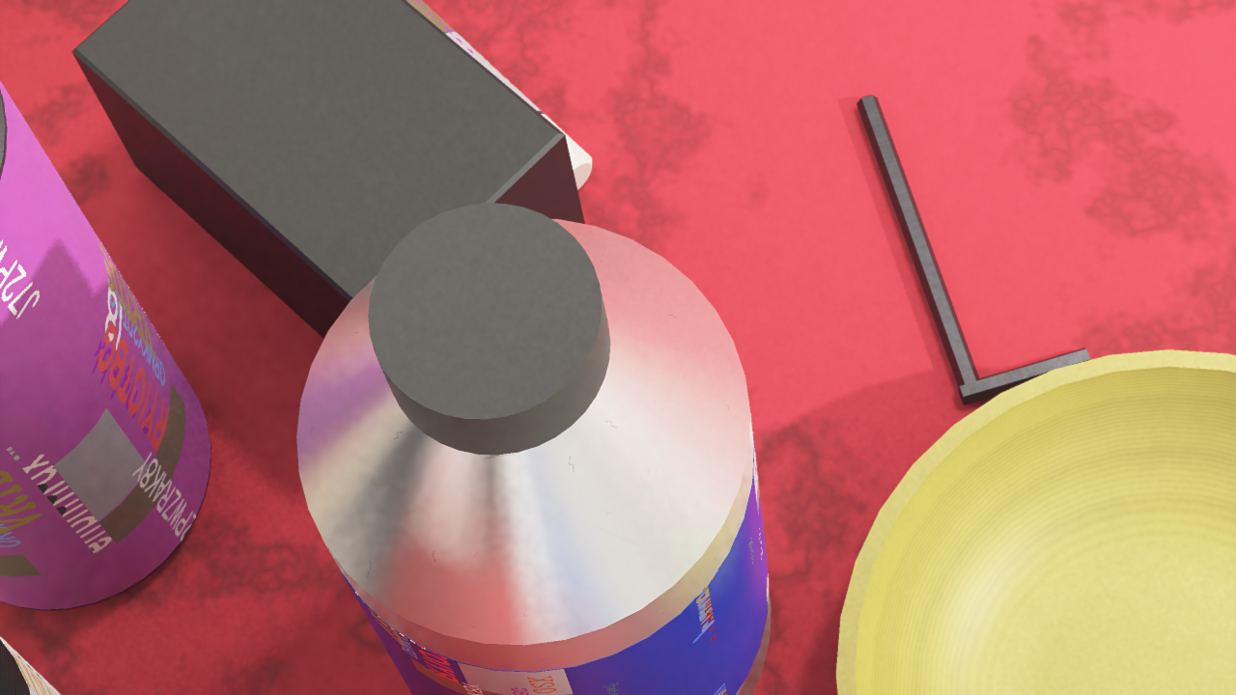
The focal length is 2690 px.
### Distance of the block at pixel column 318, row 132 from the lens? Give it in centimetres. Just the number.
45.5

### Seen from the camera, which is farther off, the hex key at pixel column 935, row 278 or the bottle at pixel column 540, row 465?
hex key

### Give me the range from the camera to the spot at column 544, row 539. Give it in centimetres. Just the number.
35.9

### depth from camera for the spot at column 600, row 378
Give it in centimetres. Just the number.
34.9

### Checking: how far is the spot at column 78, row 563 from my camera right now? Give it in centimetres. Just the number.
45.3

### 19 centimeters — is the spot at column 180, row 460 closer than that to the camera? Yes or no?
no

